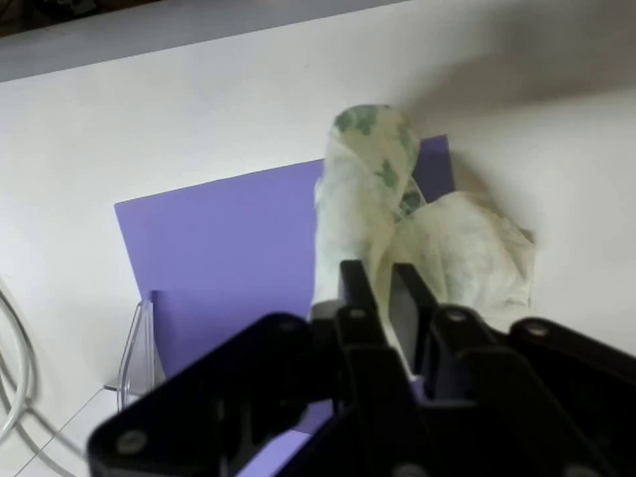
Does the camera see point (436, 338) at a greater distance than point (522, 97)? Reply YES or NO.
NO
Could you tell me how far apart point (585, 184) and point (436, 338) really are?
Estimated: 258 millimeters.
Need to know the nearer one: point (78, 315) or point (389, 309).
Pretty sure it's point (389, 309).
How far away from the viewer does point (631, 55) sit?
Depth: 306 millimeters.
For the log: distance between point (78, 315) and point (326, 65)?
The distance is about 296 millimeters.
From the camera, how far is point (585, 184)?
The camera is 327 millimeters from point (585, 184).
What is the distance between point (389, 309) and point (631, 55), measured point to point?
My estimate is 249 millimeters.
